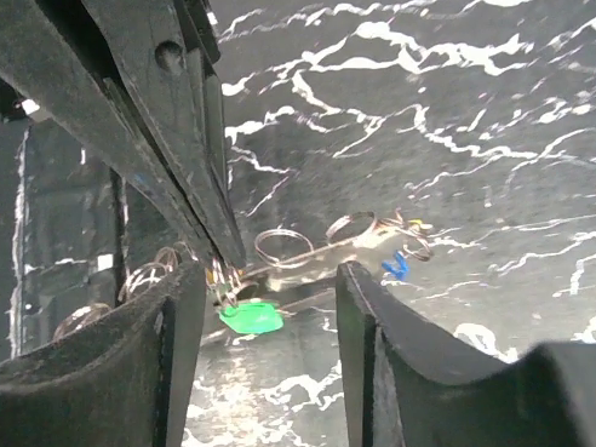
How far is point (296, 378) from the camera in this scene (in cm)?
30.9

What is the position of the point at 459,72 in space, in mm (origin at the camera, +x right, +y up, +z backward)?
(109, 102, -350)

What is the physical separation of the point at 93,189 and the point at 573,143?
316 mm

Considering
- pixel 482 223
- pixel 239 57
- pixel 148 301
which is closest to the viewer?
pixel 148 301

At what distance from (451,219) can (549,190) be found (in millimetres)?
63

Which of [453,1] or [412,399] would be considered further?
[453,1]

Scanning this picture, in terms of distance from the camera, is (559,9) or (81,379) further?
(559,9)

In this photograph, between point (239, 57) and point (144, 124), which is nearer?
point (144, 124)

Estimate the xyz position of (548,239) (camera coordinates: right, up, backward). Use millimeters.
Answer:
(150, -9, -315)

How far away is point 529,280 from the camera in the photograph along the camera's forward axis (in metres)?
0.31

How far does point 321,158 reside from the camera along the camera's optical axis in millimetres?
344

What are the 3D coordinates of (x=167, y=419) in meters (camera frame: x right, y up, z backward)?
(-0.026, -0.038, -0.103)

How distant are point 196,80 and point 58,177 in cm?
24.8

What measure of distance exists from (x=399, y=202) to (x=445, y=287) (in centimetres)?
5.9

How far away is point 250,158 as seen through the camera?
0.35 metres

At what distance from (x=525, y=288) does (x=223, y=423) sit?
0.19m

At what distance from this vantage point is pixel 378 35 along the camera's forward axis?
364 mm

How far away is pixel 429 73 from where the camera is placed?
35.2 cm

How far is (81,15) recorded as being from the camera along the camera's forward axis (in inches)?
5.46

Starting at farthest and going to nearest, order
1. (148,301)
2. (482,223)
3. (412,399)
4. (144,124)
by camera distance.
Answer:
(482,223), (144,124), (148,301), (412,399)

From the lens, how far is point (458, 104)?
344 mm

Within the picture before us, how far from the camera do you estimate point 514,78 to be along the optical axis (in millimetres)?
345

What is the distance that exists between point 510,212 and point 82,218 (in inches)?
10.90
